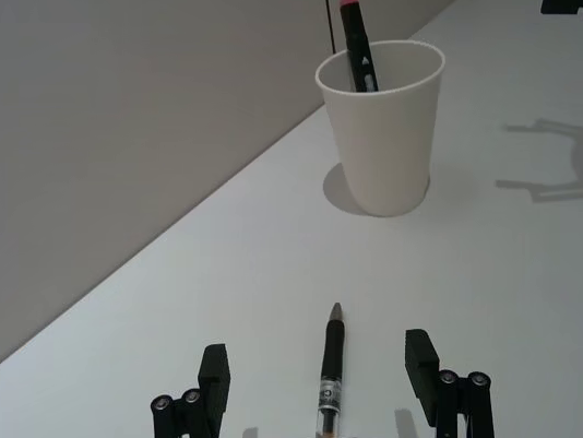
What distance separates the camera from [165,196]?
1.218 ft

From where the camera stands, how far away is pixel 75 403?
0.262m

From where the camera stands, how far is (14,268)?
29.0 centimetres

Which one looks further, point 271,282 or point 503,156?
point 503,156

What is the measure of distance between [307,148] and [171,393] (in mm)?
274

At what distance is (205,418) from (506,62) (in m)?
0.532

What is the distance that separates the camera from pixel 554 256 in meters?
0.282

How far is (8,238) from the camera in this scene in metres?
0.283

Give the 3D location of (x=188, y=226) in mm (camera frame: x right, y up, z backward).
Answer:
(-90, -7, -377)

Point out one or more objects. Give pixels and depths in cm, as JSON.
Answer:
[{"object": "pen", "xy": [332, 374], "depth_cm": 23.5}]

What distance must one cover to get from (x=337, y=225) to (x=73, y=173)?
0.655 feet

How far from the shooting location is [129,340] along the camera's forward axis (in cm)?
29.2

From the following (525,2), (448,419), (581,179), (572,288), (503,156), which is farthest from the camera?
(525,2)

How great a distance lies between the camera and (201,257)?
34.3 centimetres

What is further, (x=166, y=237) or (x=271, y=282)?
(x=166, y=237)

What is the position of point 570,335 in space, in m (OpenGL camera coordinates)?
(0.158, -0.066, -0.240)

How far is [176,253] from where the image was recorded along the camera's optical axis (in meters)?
0.351

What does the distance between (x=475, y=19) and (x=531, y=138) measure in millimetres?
350
